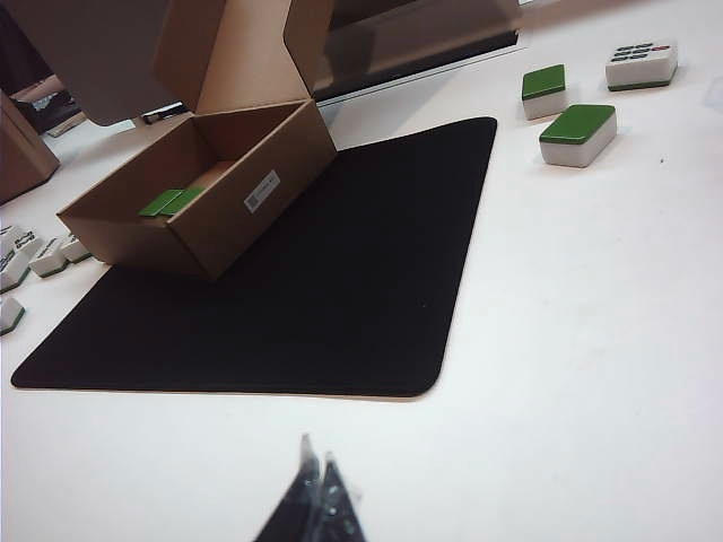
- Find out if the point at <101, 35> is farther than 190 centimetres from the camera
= no
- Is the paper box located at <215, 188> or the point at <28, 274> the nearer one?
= paper box located at <215, 188>
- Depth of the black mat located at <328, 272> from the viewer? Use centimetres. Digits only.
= 36.1
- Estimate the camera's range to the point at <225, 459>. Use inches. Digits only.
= 10.6
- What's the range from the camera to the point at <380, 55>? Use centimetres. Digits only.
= 68.9
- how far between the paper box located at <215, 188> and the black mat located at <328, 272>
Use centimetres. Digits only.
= 11.7
